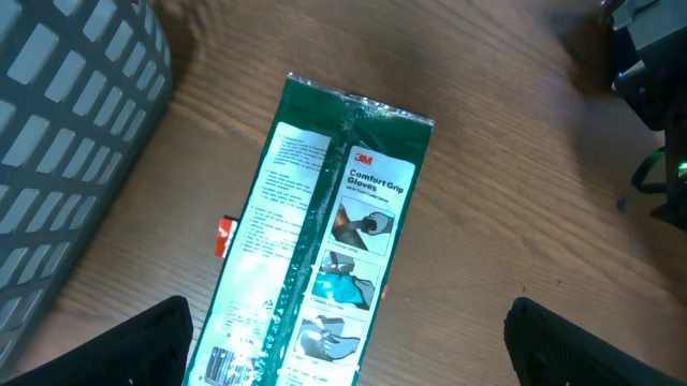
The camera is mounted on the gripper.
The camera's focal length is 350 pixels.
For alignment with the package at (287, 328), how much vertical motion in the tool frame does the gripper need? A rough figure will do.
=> Down by 6 inches.
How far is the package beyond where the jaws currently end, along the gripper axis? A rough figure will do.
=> 5 inches.
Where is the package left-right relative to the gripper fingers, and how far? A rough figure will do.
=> Left by 2 inches.
